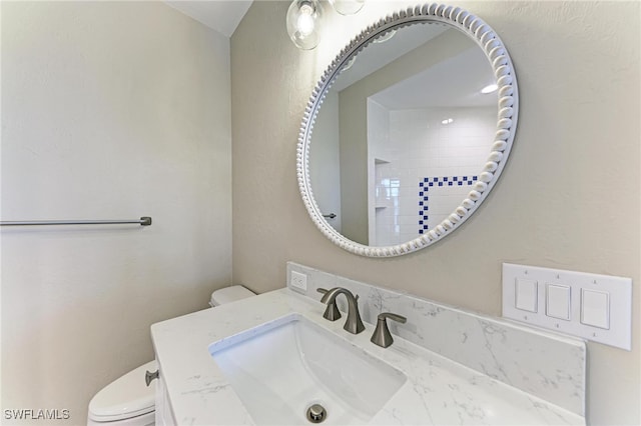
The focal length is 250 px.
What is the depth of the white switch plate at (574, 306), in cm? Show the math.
Endpoints: (501, 298), (631, 314)
Real span ≈ 22.3 cm
Span in pixels = √((631 - 501)² + (314 - 298)²) = 131 px
Depth = focal length × real span / span in pixels = 250 × 22.3 / 131 = 42.6 cm
